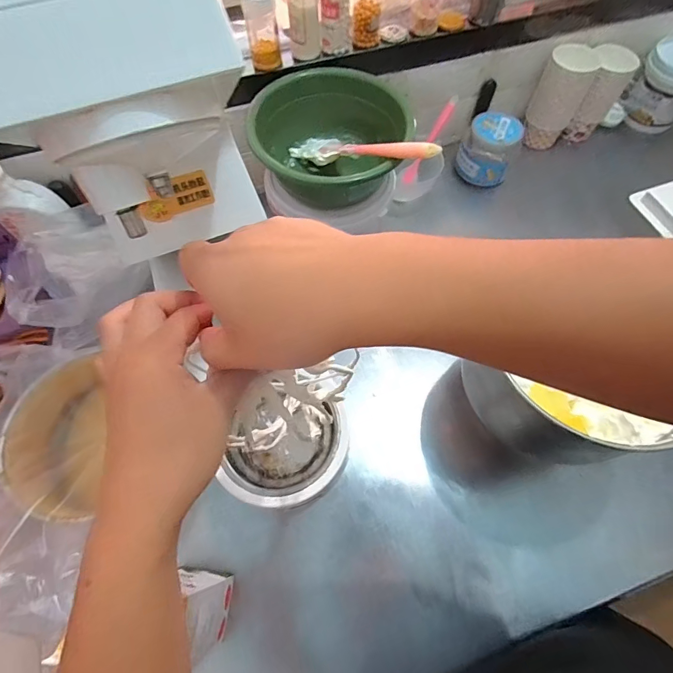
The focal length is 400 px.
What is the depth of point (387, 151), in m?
0.558
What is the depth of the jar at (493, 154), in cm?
75.7
